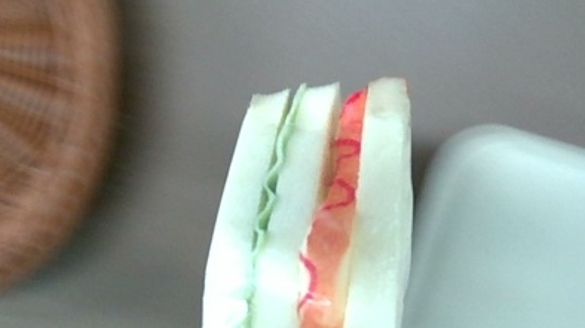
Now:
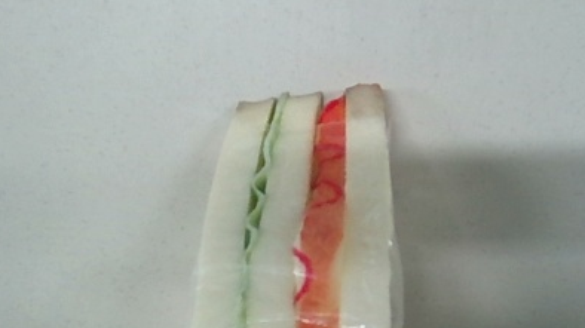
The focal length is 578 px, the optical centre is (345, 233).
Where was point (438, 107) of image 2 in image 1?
out of view
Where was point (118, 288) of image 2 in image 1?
out of view
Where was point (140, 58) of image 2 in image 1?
out of view
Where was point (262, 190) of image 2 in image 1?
moved
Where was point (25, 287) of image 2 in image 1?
out of view
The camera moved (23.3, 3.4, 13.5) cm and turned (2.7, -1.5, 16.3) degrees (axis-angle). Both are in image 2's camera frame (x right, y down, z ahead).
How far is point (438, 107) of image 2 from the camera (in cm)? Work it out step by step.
Match in image 1: out of view, so can't triangulate
Depth by eye ≈ 17.8 cm
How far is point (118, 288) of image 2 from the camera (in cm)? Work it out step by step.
Match in image 1: out of view, so can't triangulate
Depth by eye ≈ 19.8 cm
